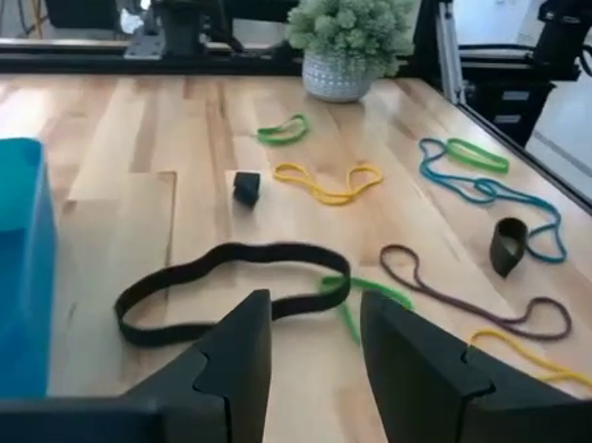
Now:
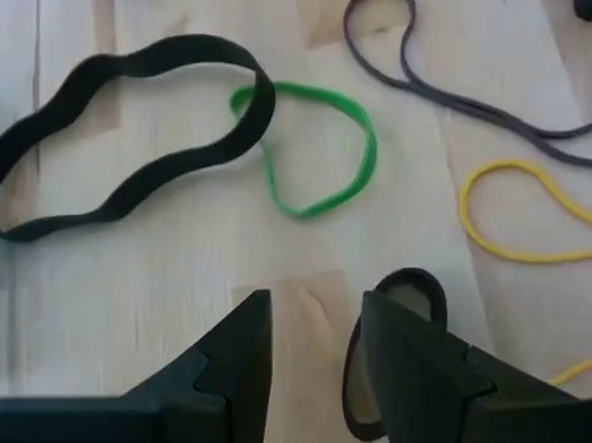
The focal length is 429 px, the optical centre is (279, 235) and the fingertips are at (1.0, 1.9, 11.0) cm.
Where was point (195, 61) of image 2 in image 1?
[294, 259]
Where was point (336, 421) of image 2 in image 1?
out of view
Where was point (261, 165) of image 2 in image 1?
[342, 319]
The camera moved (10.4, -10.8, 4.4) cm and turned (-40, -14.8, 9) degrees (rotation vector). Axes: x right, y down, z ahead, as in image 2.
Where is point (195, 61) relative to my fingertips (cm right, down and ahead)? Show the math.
Same point in image 1: (294, 259)
Lens distortion: small
Without the rotation = (294, 259) rotated by (40, 14.8, -9) degrees = (408, -110)
Parallax in x = 408 - 195 = 213 px
Pixels from centre = 408 - 279 = 129 px
Depth = (focal length × move right - pixels from centre × move ahead) / parallax = (429 × 10.4 - 129 × 4.4) / 213 = (4461.6 - 567.6) / 213 = 3894 / 213 = 18.3 cm
Right of the camera = (x - centre x) × depth / focal length = (195 - 279) × 18.3 / 429 = -3.6 cm
Down from the camera = (y - centre y) × depth / focal length = (61 - 235) × 18.3 / 429 = -7.4 cm
Offset = (right, down, depth) - fingertips = (-3.6, -7.4, 18.3) - (1.0, 1.9, 11.0) = (-4.6, -9.3, 7.3) cm
Between the fingers? no
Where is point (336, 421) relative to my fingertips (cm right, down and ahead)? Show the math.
Same point in image 1: out of view, so can't triangulate
Depth by eye ≈ 14.5 cm
Right of the camera = (x - centre x) × depth / focal length = (336 - 279) × 14.5 / 429 = 1.9 cm
Down from the camera = (y - centre y) × depth / focal length = (421 - 235) × 14.5 / 429 = 6.3 cm
Offset = (right, down, depth) - fingertips = (1.9, 6.3, 14.5) - (1.0, 1.9, 11.0) = (0.9, 4.4, 3.5) cm
Between the fingers? no
